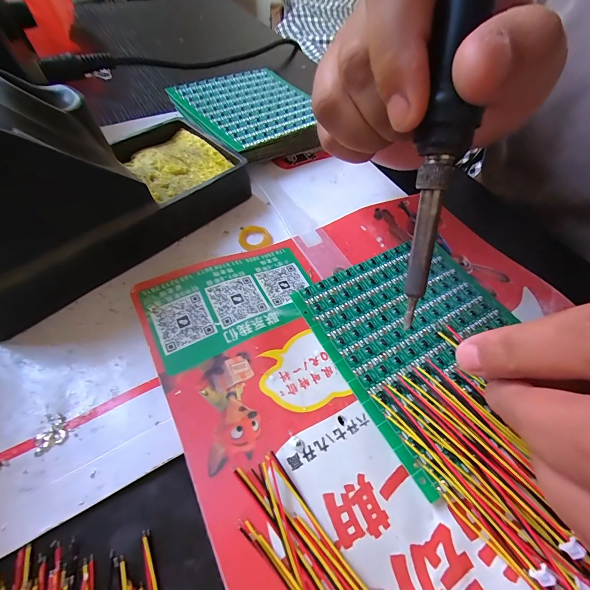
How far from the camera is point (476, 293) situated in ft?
0.542

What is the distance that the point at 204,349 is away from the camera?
0.137 meters

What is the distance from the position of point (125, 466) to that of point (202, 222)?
0.129 meters

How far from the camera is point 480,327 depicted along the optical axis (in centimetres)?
15.4

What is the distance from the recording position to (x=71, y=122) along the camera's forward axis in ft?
0.411

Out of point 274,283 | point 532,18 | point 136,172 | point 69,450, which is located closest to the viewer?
point 532,18

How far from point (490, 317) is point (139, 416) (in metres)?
0.168

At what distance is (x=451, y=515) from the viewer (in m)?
0.111

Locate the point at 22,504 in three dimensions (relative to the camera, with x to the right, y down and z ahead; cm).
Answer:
(-9.3, 7.2, 10.6)

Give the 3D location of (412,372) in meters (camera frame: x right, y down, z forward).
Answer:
(0.052, 0.035, 0.138)

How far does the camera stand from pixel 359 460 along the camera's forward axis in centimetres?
11.7

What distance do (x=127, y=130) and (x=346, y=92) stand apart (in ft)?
0.671

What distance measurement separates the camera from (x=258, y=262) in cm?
16.8

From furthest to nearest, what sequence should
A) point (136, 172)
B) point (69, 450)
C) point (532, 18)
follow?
1. point (136, 172)
2. point (69, 450)
3. point (532, 18)

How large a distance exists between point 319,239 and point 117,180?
0.347 feet

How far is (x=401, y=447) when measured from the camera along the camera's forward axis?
121 millimetres

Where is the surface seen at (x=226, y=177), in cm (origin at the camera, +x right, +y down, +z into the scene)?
(-4.0, -6.8, 18.0)

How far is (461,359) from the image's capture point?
0.389 ft

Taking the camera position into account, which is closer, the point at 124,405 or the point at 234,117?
the point at 124,405

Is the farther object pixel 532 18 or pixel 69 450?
pixel 69 450

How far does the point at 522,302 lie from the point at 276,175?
171 mm

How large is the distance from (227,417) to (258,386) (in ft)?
0.055
